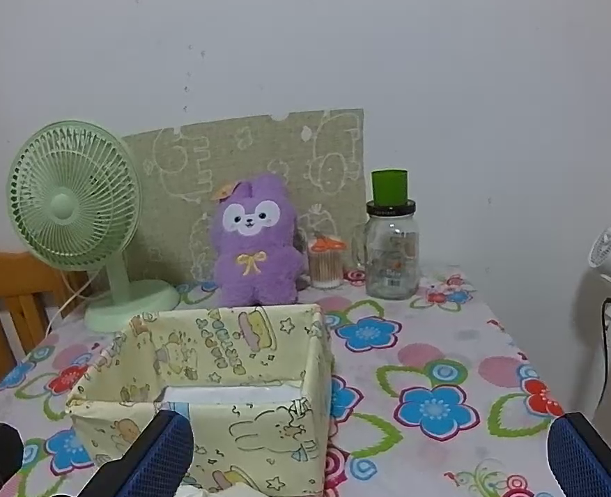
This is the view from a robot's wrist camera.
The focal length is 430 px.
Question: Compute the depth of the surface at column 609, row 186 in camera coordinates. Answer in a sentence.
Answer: In this image, the depth of the surface at column 609, row 186 is roughly 69.9 cm.

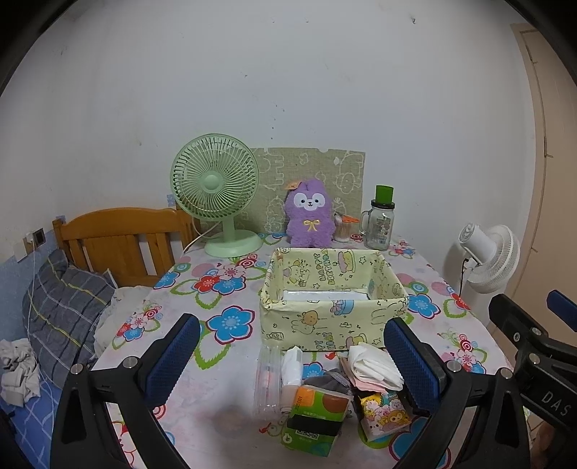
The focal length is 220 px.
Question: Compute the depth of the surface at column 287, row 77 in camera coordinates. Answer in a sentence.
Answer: In this image, the depth of the surface at column 287, row 77 is roughly 53.8 cm.

